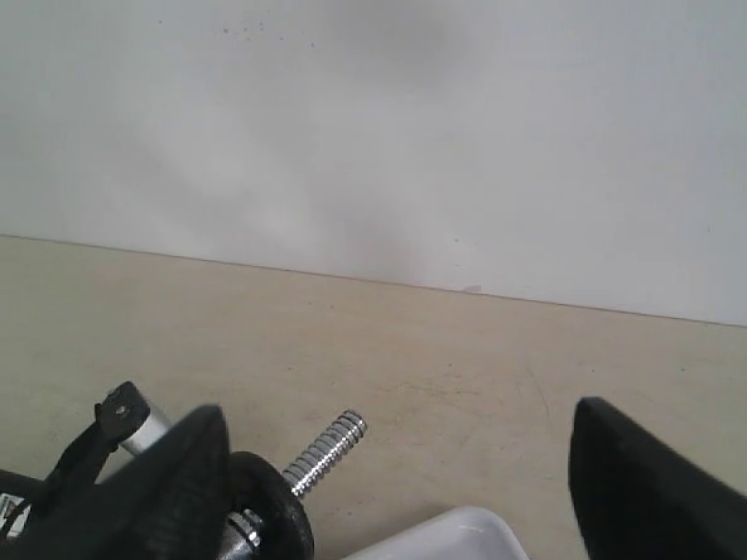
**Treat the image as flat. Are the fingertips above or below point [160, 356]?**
below

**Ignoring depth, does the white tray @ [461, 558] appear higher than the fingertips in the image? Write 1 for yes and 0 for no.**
0

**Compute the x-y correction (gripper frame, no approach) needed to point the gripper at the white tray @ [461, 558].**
right 4.2 cm and down 25.9 cm

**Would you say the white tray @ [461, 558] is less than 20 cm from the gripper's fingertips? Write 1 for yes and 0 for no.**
0

